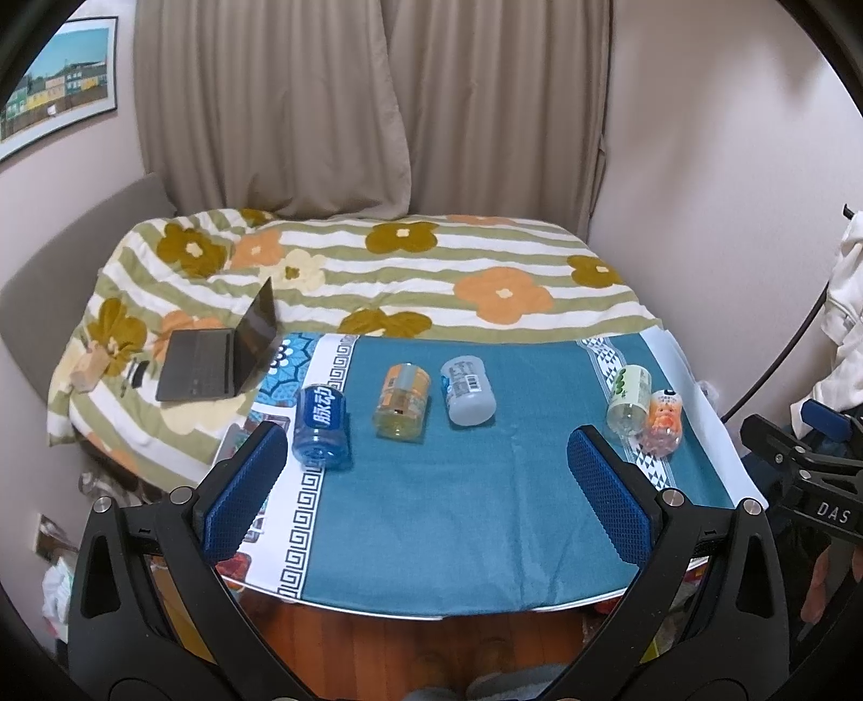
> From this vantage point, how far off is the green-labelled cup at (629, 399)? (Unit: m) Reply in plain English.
Relative to the camera, the green-labelled cup at (629, 399) sits at a depth of 0.370 m.
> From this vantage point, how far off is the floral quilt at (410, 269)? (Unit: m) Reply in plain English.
Relative to the camera, the floral quilt at (410, 269) sits at a depth of 1.036 m.
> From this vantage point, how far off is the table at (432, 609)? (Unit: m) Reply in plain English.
Relative to the camera, the table at (432, 609) sits at a depth of 0.239 m.
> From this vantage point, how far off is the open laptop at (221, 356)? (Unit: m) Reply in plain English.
Relative to the camera, the open laptop at (221, 356) sits at a depth of 0.755 m.
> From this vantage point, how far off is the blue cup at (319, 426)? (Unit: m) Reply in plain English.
Relative to the camera, the blue cup at (319, 426) sits at a depth of 0.340 m.
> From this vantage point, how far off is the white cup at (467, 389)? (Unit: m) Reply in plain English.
Relative to the camera, the white cup at (467, 389) sits at a depth of 0.388 m.
